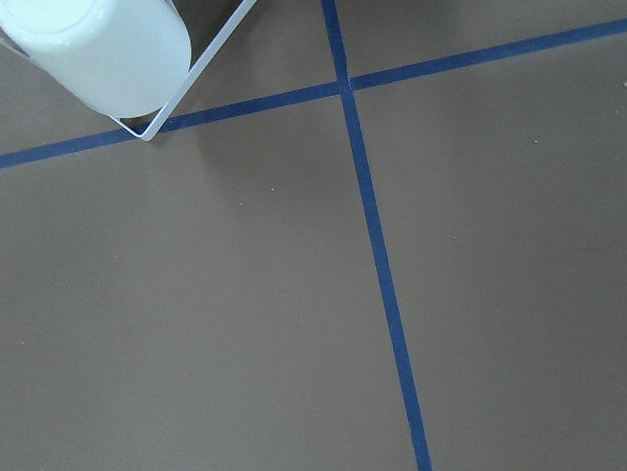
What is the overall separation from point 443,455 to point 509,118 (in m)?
0.249

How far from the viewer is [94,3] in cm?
20.6

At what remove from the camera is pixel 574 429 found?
1.159 ft

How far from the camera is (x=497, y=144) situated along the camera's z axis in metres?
0.359

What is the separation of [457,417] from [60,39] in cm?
33.6

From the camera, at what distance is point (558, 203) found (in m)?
0.356

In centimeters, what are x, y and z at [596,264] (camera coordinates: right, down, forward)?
(20.3, 2.1, 35.4)

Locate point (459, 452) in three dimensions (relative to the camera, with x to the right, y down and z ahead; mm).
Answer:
(106, 157, 357)

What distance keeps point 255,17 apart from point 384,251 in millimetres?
198

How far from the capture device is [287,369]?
14.31 inches

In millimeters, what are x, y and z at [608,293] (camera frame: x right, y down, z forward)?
(211, 42, 354)

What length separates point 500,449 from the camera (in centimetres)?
35.5

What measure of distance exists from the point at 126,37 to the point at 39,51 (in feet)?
0.121

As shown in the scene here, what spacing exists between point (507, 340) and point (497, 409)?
5.0 cm

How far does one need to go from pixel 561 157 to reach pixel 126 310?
338 mm

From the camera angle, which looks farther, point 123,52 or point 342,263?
point 342,263

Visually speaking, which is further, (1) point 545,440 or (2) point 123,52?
(1) point 545,440

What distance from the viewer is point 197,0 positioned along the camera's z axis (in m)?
0.368

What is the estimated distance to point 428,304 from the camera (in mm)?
360

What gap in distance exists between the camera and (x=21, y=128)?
37.5 cm
